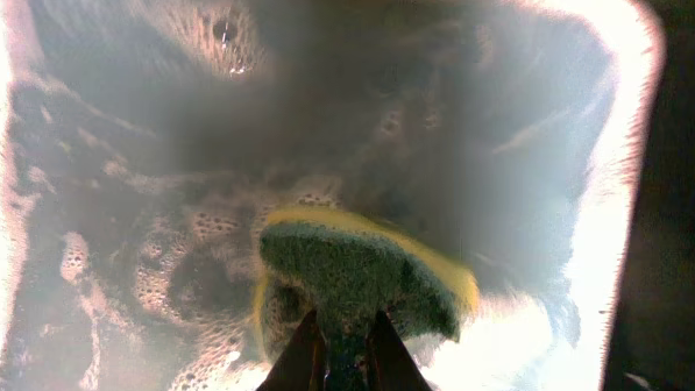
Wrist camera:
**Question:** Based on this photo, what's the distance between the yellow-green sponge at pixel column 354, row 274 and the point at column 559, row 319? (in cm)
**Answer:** 6 cm

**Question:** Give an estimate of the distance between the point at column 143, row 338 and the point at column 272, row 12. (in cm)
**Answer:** 9 cm

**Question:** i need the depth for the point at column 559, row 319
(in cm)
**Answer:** 11 cm

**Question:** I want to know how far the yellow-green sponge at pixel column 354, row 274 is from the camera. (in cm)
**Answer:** 9 cm

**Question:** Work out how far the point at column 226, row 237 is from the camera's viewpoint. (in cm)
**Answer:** 10 cm

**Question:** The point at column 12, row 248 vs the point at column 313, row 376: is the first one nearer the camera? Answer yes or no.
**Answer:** no

